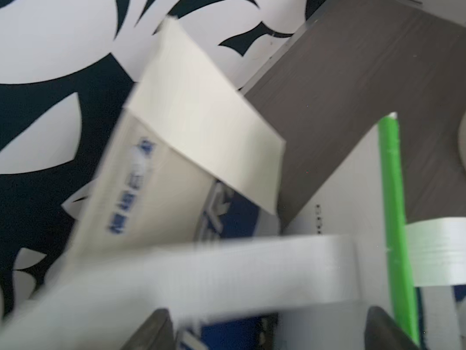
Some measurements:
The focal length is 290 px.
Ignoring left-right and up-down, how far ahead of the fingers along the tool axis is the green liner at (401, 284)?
About 0.6 cm, forward only.

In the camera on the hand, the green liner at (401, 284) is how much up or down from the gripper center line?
Go 1.0 cm up.

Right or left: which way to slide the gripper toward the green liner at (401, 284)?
Right, that's it.

